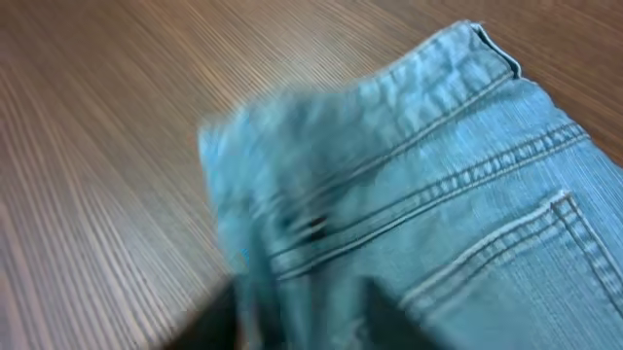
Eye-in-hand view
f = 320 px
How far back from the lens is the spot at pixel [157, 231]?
8.7 in
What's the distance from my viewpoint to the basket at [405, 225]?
I can't tell, because I don't see any basket.
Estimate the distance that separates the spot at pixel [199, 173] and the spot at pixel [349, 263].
4.8 in
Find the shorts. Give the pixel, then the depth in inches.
[467, 195], 7.4 in
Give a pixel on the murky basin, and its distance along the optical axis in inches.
I can't spot any murky basin.
